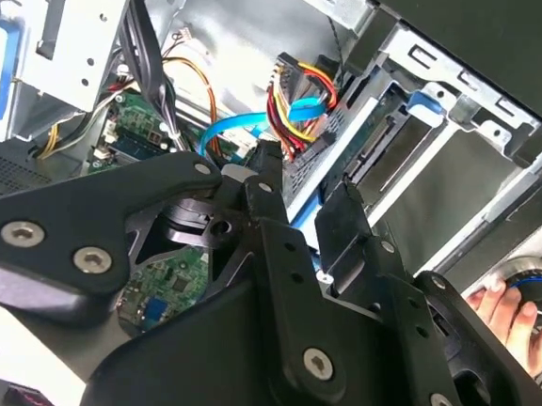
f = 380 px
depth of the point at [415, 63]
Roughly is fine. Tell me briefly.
Estimated at 15 centimeters.
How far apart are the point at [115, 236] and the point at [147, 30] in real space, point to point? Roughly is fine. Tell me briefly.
Around 15 centimeters.
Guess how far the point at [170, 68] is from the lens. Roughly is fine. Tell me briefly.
Somewhere near 31 centimeters.
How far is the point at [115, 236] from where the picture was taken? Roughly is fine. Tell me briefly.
7 centimeters.
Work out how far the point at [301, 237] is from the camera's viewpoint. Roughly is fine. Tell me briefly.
Close to 10 centimeters.
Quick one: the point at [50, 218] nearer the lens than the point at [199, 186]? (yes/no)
Yes.
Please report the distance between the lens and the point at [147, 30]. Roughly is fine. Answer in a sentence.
It's 19 centimeters away.
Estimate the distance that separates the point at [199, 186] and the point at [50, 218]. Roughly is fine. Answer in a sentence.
My estimate is 4 centimeters.
